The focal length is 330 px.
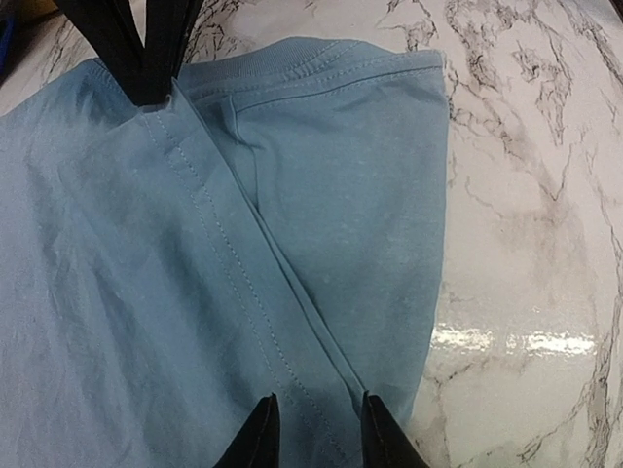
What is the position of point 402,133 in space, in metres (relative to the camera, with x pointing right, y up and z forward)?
(0.036, 0.045, 0.130)

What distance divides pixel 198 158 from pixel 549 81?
0.638 ft

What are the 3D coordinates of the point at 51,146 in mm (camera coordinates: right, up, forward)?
(-163, 57, 149)

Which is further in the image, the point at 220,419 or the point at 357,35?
the point at 357,35

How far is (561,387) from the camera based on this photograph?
0.11m

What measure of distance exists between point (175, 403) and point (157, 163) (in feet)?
0.34

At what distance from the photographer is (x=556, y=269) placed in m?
0.12

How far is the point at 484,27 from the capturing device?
15.4cm

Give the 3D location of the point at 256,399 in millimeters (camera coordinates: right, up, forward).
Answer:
(-23, -59, 111)

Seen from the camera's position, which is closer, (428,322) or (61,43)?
(428,322)

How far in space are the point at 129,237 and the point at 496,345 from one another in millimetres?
160

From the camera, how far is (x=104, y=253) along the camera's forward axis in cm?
12.8

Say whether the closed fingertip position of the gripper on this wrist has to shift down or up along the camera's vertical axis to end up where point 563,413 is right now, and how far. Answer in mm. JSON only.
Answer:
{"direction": "down", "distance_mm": 24}

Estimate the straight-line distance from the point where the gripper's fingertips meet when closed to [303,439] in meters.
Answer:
0.03

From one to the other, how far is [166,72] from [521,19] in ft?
0.71

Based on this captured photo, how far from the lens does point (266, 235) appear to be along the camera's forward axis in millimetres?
125

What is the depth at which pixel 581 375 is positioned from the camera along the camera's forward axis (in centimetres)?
10.7

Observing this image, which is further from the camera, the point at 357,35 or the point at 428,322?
the point at 357,35

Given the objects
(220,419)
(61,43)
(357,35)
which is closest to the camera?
(220,419)

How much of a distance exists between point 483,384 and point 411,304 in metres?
0.05

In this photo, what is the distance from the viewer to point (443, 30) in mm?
155

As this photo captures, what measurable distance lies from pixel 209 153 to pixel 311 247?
5.8cm

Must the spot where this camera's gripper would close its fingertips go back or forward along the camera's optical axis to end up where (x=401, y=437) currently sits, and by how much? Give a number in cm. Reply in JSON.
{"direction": "back", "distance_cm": 2.6}

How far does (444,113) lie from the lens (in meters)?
0.13

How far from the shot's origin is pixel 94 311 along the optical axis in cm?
12.4

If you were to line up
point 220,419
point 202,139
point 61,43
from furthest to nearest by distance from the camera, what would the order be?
point 61,43 → point 202,139 → point 220,419

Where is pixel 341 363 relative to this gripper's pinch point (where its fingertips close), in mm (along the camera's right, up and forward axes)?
(8, 9, 21)
